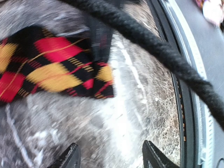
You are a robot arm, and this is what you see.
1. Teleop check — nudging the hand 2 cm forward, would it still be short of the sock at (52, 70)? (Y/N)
Y
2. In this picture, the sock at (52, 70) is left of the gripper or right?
The sock at (52, 70)? left.
